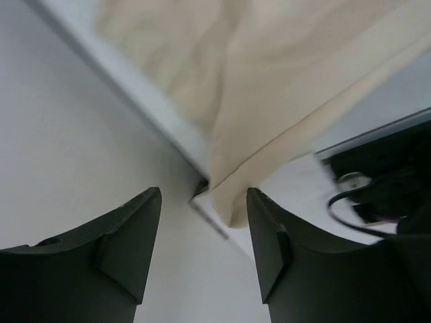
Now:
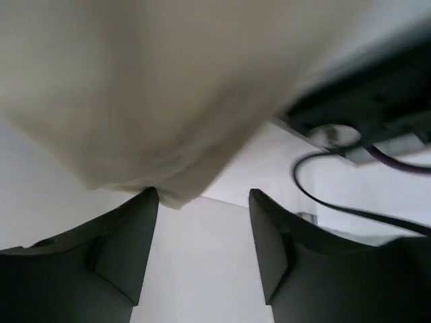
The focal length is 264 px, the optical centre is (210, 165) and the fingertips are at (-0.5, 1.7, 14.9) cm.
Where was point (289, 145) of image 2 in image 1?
[326, 191]
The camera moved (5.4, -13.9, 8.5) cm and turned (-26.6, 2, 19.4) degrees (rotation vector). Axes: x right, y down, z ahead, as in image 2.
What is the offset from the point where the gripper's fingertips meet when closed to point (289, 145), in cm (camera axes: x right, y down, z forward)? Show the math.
Match in image 1: (326, 191)
Lens distortion: small
With the camera's turn undone = (326, 191) rotated by (26.6, -2, -19.4) degrees = (306, 23)
Shift in y = 23 − 145 = -122 px
Pixels from centre = 23 − 165 = -142 px
Depth = (focal length × move down − pixels from centre × move ahead) / shift = (264 × (-13.9) − (-142) × 8.5) / (-122) = (-3669.6 − (-1207)) / (-122) = -2462.6 / (-122) = 20.2 cm
Right of the camera = (x − centre x) × depth / focal length = (289 − 210) × 20.2 / 264 = 6.0 cm
Down from the camera = (y − centre y) × depth / focal length = (145 − 165) × 20.2 / 264 = -1.5 cm
From the fingertips = (right, down, depth) − fingertips = (6.0, -1.5, 20.2) − (-0.5, 1.7, 14.9) = (6.5, -3.2, 5.3) cm
Would the fingertips close on that exact spot? no
